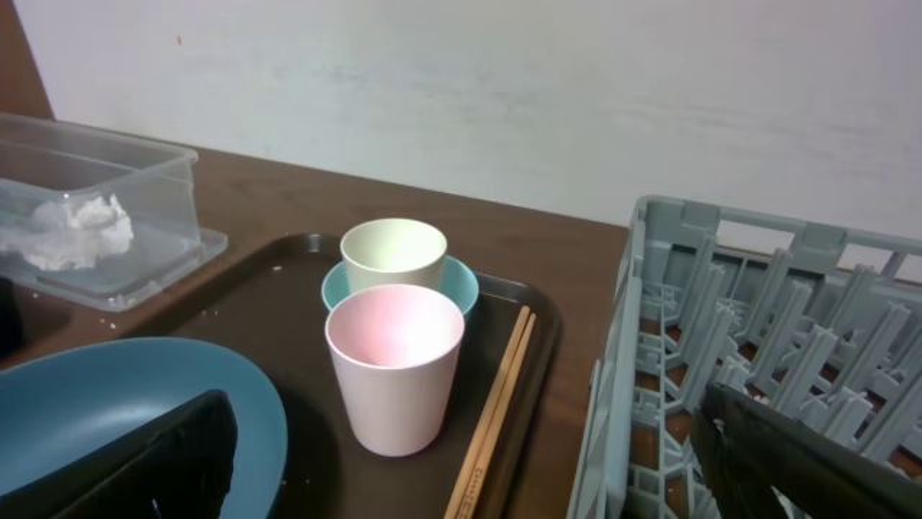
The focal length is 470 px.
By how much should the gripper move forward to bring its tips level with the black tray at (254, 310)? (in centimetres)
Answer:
27.3
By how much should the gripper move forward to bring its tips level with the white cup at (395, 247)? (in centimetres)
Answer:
25.7
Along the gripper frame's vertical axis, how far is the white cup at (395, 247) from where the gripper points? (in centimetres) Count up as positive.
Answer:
-7.1
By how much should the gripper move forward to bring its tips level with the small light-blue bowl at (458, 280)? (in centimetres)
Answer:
26.5
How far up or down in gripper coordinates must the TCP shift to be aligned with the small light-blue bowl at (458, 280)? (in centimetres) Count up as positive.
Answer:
-10.3
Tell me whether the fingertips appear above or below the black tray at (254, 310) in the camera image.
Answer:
below
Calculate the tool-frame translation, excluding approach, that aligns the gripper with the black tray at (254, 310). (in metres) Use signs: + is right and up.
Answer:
(-0.176, -0.137)
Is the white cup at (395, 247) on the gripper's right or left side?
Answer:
left
